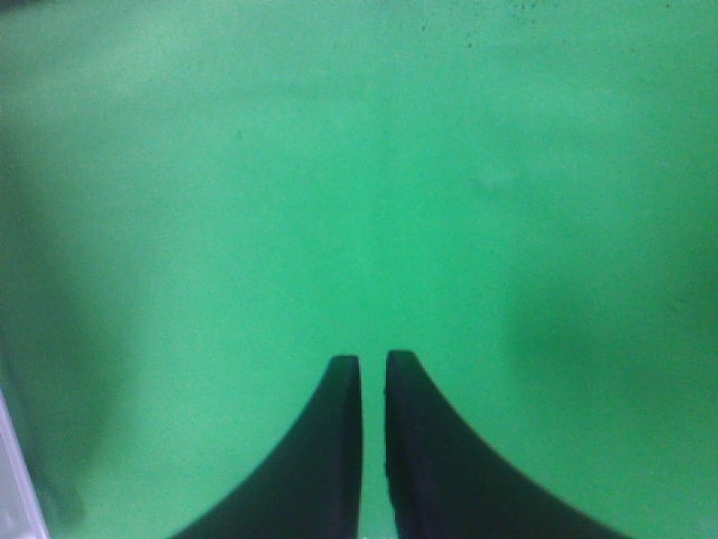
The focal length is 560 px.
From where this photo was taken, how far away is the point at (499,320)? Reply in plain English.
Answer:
In this image, the depth of the point at (499,320) is roughly 20.4 centimeters.
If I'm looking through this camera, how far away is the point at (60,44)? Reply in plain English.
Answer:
The point at (60,44) sits 30.2 centimeters from the camera.
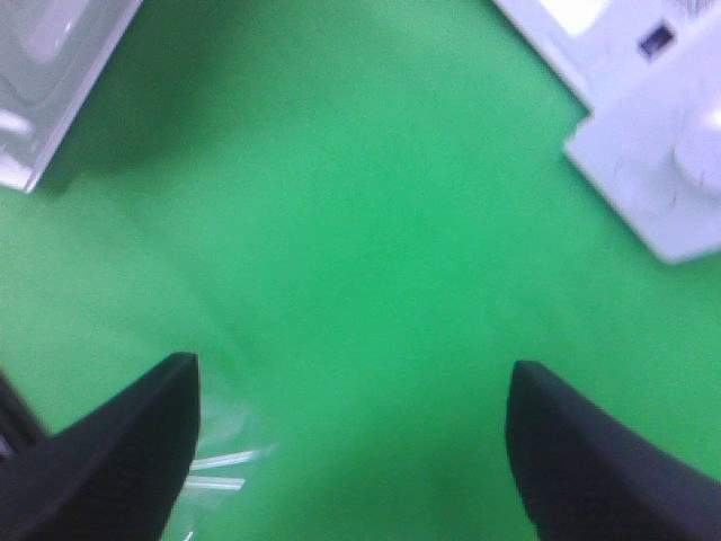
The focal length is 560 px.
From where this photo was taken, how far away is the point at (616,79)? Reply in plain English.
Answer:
In this image, the depth of the point at (616,79) is roughly 28.5 centimeters.
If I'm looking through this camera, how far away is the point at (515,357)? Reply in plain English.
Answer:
The point at (515,357) sits 30.9 centimeters from the camera.
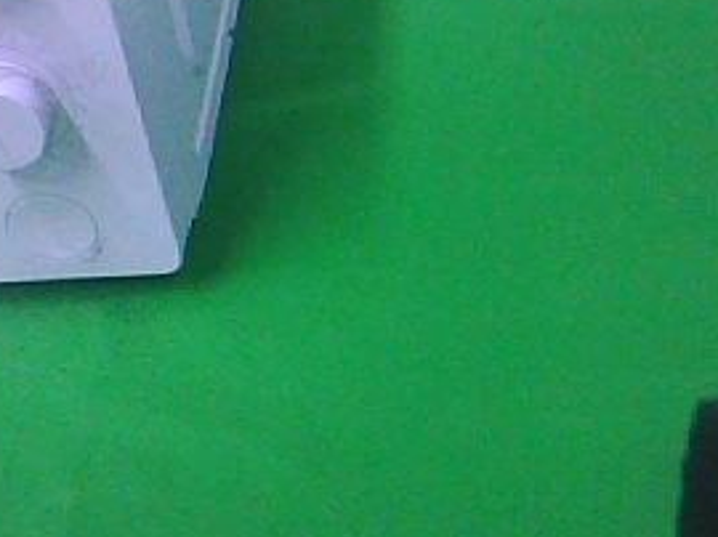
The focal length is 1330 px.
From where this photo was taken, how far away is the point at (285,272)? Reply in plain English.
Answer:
In this image, the depth of the point at (285,272) is roughly 53.7 centimeters.
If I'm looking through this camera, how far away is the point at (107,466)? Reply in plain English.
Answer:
The point at (107,466) sits 47.2 centimeters from the camera.
